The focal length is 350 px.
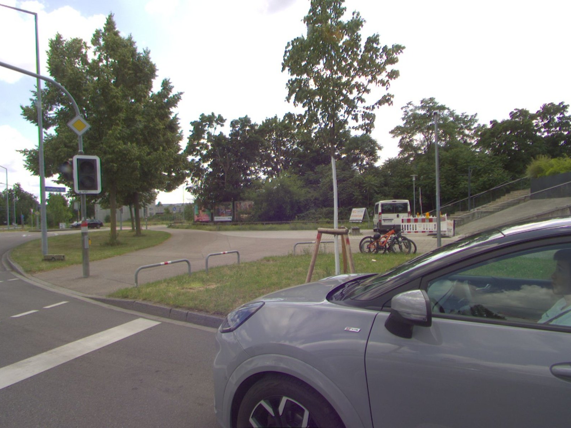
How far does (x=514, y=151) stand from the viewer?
38.5 m

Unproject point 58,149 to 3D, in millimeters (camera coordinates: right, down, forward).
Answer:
(-11638, -3189, 17923)

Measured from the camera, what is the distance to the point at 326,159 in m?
53.8

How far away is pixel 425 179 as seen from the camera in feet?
138

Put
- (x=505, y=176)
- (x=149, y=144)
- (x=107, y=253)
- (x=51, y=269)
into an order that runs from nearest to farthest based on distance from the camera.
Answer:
(x=51, y=269)
(x=107, y=253)
(x=149, y=144)
(x=505, y=176)

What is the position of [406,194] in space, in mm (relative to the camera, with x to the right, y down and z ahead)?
(15214, -2287, 44294)

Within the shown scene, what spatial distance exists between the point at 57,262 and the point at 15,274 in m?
1.63

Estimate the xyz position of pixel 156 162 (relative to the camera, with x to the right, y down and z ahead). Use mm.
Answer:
(-6635, -2520, 17973)

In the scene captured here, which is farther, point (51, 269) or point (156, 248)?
point (156, 248)

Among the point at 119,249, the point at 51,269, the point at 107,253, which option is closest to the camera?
the point at 51,269

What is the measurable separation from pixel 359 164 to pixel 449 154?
12.8 metres

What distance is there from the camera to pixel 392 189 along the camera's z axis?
51326 mm

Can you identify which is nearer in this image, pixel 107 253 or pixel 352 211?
pixel 107 253

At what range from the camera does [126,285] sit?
26.6 feet

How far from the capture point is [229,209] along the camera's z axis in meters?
51.4

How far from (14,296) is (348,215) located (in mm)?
38193

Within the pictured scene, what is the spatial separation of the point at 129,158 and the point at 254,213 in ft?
87.5

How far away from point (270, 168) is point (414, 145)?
2741 cm

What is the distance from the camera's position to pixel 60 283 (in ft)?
28.3

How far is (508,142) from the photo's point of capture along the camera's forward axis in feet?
125

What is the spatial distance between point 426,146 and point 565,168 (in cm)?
3639

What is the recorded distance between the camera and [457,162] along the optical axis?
41571 mm
